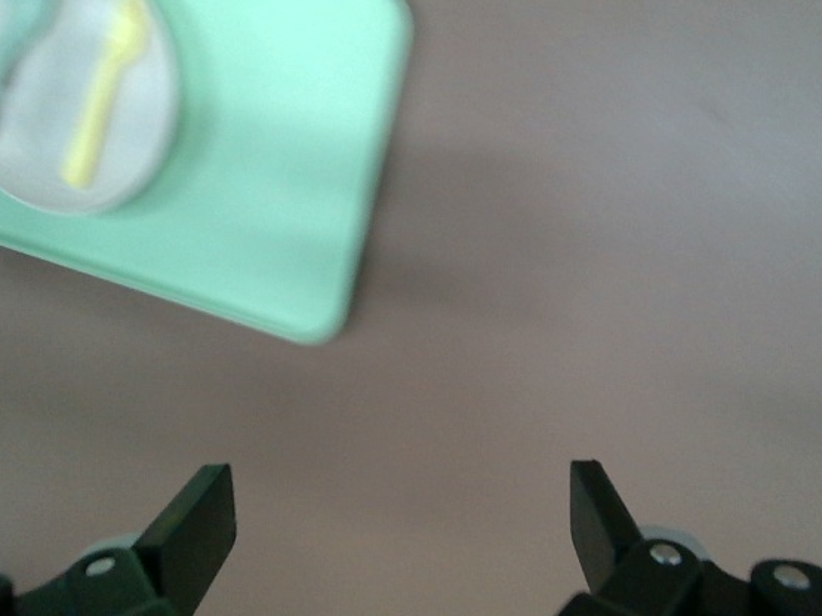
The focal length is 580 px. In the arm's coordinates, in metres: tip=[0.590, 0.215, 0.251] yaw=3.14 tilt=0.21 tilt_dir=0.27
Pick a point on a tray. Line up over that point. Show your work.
Tray: pixel (289, 128)
Going straight down, the gripper lands at: (494, 285)
Gap right in the picture ≈ -0.149 m
Gap up in the picture ≈ 0.114 m
Picture right, in the arm's axes = (cos(yaw), sin(yaw)) = (cos(3.14), sin(3.14)) = (-1.000, 0.002)
Picture up, in the arm's axes = (-sin(yaw), cos(yaw)) = (-0.002, -1.000)
Move = gap right × picture right + gap up × picture up = -0.149 × (-1.000, 0.002) + 0.114 × (-0.002, -1.000) = (0.149, -0.114) m
Target = tip + move = (0.590, 0.215) + (0.149, -0.114) = (0.739, 0.101) m
Length of the move = √(0.149² + (-0.114)²) = 0.188 m
Lined up to begin with (within 0.02 m)? 0.188 ≥ 0.02, so no
